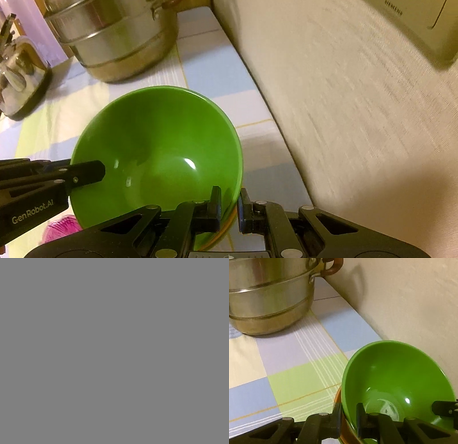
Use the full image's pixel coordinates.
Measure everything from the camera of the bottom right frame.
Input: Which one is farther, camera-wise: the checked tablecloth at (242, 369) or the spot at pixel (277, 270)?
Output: The checked tablecloth at (242, 369) is the more distant one.
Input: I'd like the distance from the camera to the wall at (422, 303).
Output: Maybe 29.6 cm.
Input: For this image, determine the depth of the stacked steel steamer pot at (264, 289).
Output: Roughly 28.1 cm from the viewpoint.
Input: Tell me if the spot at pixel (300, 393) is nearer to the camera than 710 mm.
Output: Yes.
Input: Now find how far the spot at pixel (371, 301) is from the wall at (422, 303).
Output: Looks like 16.5 cm.
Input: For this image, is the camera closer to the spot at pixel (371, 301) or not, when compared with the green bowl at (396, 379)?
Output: No.
